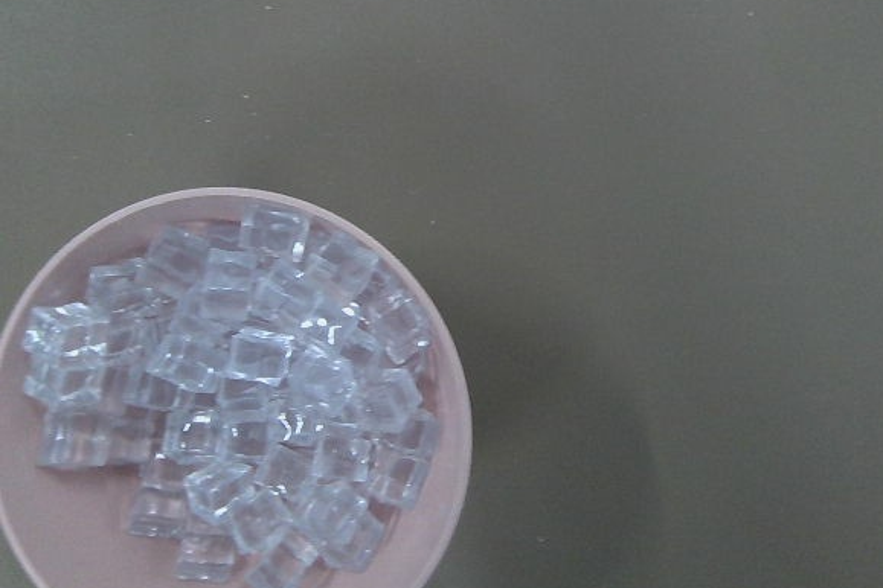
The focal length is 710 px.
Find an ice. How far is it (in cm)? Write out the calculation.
Pixel: (260, 351)
Edges: (230, 350), (287, 360)
Size in pixels = sqrt((287 - 230)^2 + (360 - 350)^2) = 58 px
True size ≈ 2.6 cm
Depth = focal length * true size / size in pixels = 710 * 2.6 / 58 = 31.8 cm
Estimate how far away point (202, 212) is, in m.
0.307
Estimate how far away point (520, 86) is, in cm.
38.2
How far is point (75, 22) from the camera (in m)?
0.386
